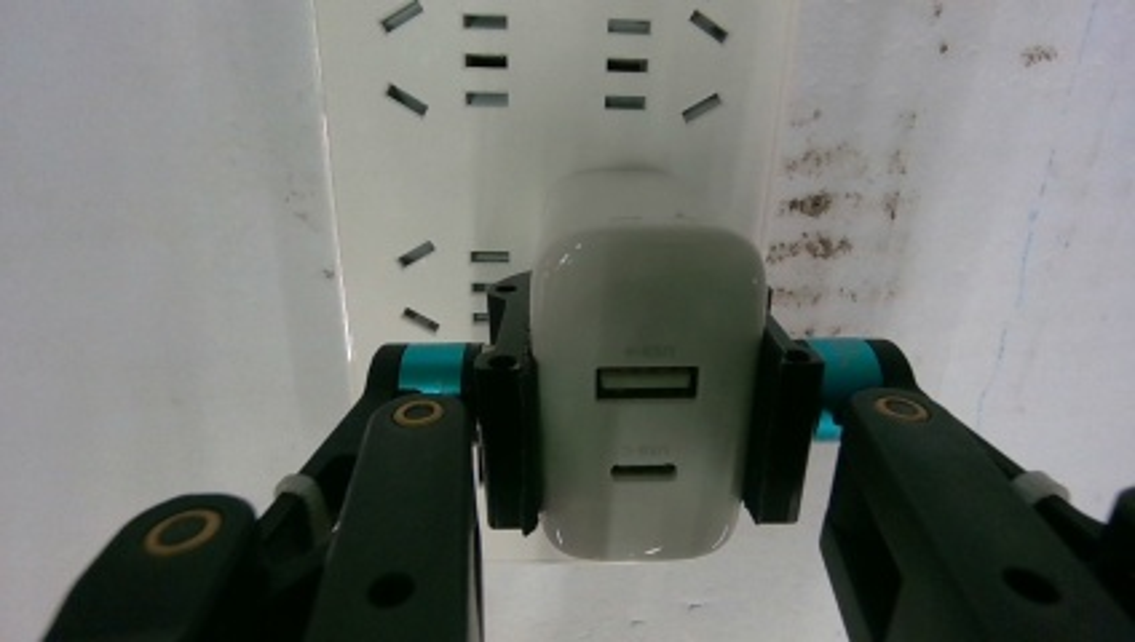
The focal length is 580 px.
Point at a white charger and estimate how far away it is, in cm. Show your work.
Pixel: (649, 279)
Endpoints: (539, 365), (756, 365)
Apparent size = 756 − 539 = 217 px
Actual size ≈ 3.2 cm
Distance from the camera = focal length × actual size / apparent size = 580 × 3.2 / 217 = 8.6 cm
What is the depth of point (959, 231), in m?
0.149
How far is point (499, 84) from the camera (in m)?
0.105
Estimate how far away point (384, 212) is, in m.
0.113
